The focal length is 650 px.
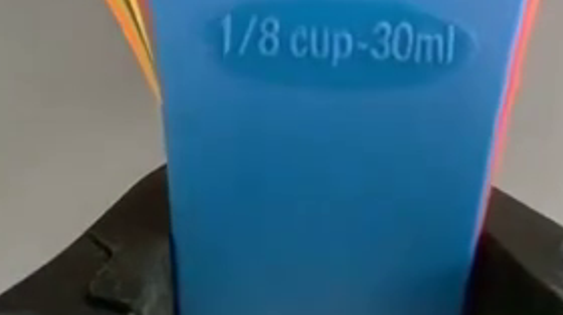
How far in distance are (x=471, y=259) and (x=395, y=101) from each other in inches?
0.92

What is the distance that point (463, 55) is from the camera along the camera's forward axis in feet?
0.217

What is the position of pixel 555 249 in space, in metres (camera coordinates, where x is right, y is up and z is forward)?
(0.030, -0.010, 0.074)

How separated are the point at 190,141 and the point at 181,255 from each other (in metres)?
0.014

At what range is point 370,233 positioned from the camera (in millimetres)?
76

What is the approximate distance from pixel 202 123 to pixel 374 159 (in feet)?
0.062

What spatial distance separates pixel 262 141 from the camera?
7.1cm

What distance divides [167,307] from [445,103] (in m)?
0.037

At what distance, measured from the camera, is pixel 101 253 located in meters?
0.072

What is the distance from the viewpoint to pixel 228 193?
2.90 inches

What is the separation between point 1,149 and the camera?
155 mm

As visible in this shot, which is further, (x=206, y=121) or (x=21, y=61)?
(x=21, y=61)

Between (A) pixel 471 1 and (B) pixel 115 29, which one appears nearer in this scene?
(A) pixel 471 1

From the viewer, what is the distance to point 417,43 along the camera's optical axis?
0.215 feet

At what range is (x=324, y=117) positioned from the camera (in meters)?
0.069

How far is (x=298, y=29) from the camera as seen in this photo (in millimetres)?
65

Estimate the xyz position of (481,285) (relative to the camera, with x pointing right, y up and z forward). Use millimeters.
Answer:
(24, -15, 81)

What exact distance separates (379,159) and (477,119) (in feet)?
0.037

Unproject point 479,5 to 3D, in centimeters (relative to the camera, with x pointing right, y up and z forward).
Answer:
(2.0, 1.5, 6.4)

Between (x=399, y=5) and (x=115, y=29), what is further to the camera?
(x=115, y=29)
